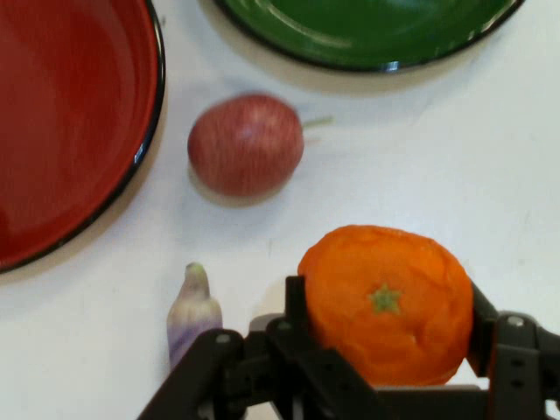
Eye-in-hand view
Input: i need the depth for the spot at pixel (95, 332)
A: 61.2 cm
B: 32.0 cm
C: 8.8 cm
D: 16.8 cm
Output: B
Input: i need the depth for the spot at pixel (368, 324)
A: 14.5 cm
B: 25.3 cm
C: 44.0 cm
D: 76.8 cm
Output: A
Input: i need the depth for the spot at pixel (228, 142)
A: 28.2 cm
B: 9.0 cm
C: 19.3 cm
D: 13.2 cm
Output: A
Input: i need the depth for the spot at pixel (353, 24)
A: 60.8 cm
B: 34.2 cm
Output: B
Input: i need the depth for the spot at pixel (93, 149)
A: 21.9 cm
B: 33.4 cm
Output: B
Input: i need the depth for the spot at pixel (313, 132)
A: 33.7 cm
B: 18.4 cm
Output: A
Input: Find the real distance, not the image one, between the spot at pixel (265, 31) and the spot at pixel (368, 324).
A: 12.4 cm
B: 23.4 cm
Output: B
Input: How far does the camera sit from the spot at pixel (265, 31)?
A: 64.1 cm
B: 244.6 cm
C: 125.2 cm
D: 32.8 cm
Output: D
